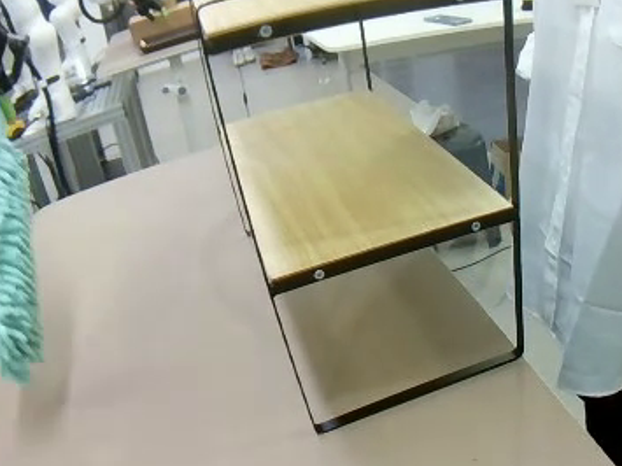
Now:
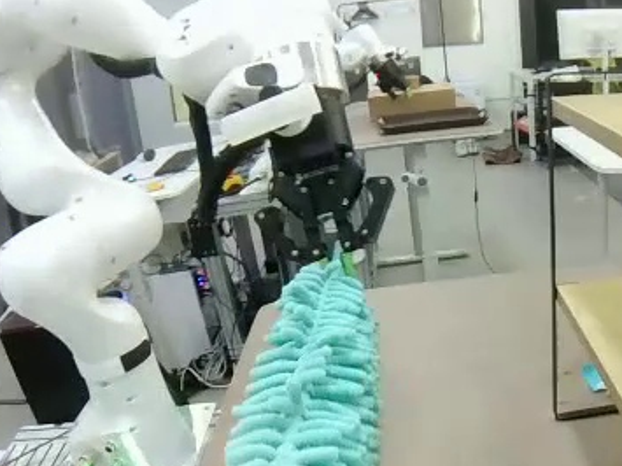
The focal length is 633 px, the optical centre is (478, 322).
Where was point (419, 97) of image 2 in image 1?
[174, 14]
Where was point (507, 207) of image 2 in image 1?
[283, 106]
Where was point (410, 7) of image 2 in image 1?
out of view
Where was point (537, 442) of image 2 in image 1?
[231, 253]
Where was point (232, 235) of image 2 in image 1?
hidden
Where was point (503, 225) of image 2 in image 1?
hidden
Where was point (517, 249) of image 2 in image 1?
hidden
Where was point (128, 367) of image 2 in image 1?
out of view
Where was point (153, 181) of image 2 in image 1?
out of view
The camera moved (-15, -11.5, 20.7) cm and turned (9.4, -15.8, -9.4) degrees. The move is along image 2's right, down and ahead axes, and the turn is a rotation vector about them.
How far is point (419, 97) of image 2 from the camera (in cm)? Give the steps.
Match in image 1: (174, 14)
Lens distortion: too large to triangulate
Depth by eye ≈ 233.6 cm
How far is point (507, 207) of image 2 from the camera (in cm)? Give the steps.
Match in image 1: (283, 106)
Lens distortion: too large to triangulate
Depth by eye ≈ 415.8 cm
